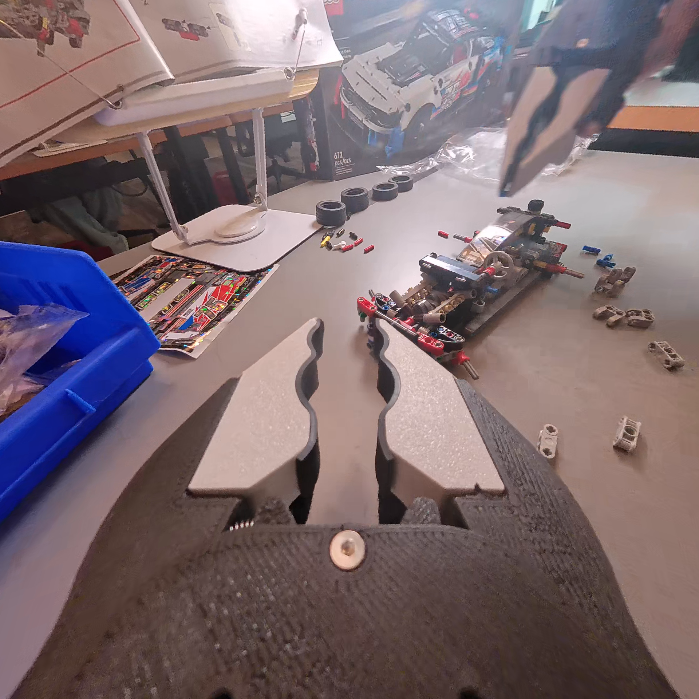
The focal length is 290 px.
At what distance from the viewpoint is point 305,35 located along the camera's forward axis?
35.4 centimetres

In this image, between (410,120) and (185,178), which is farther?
(185,178)

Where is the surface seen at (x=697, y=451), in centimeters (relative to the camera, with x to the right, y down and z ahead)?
(19.9, 5.9, 16.8)

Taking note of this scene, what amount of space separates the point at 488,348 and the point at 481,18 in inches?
24.48

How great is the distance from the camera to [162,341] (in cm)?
27.8

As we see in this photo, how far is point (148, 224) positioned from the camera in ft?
8.030

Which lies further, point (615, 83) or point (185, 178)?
point (185, 178)

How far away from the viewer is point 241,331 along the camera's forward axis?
28.0 centimetres

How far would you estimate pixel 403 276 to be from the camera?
32.0 centimetres

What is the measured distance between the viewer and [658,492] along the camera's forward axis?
0.155 m

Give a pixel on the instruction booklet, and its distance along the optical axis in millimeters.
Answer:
(113,41), 238 millimeters

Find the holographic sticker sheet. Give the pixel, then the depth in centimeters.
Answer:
(189, 302), 32.1 centimeters

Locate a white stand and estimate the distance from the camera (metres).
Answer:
(230, 234), 0.410 metres

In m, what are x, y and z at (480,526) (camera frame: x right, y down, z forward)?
(0.025, 0.035, 0.057)

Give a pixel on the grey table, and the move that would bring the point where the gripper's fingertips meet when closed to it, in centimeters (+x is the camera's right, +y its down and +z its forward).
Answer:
[567, 378], offset (15.6, 3.5, 5.7)

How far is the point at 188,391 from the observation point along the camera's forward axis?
0.234 m

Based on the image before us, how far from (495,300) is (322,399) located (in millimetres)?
178

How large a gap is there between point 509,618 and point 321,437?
160 millimetres

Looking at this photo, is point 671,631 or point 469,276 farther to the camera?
point 469,276

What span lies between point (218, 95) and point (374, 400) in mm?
339

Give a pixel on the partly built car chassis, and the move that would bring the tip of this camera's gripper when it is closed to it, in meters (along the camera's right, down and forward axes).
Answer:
(465,287), offset (0.089, -0.033, 0.073)

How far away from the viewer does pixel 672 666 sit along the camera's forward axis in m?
0.114

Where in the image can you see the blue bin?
(71, 363)
